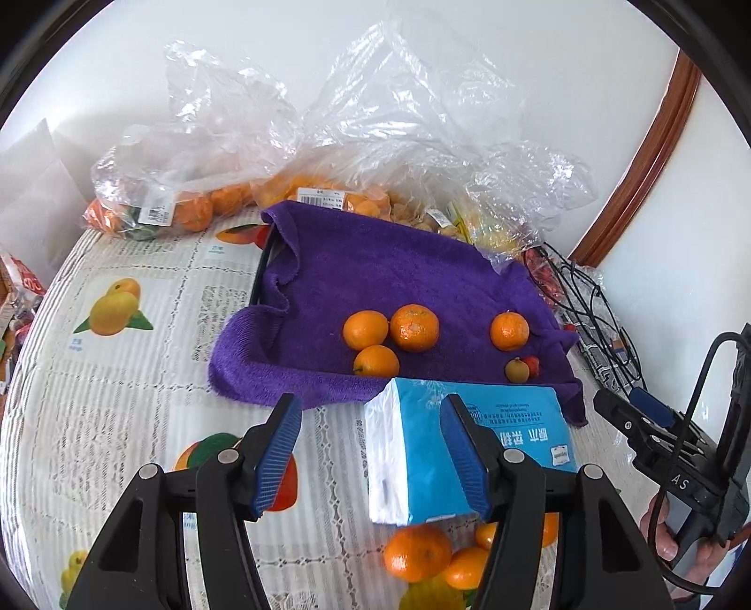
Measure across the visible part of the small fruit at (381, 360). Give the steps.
Actual size ≈ 3.2 cm
Edge pixels: (355, 359), (398, 362)
Size in pixels = sqrt((398 - 355)^2 + (362 - 359)^2) = 43 px
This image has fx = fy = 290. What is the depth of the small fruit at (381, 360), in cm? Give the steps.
Depth = focal length * actual size / size in pixels = 290 * 3.2 / 43 = 21.6 cm
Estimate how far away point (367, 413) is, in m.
0.203
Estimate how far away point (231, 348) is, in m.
0.167
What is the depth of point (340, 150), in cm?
25.3
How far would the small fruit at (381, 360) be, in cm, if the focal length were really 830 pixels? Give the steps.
Depth = focal length * actual size / size in pixels = 830 * 3.2 / 43 = 61.8 cm
